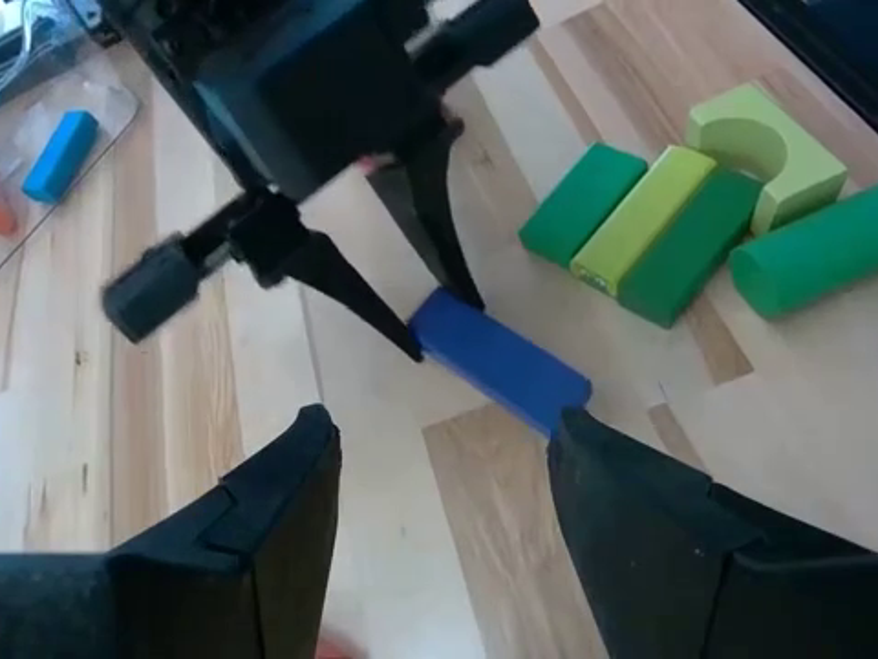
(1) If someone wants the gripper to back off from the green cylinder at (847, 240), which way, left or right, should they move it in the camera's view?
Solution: Left
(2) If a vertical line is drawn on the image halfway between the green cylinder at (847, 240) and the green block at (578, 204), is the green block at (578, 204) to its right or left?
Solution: Left
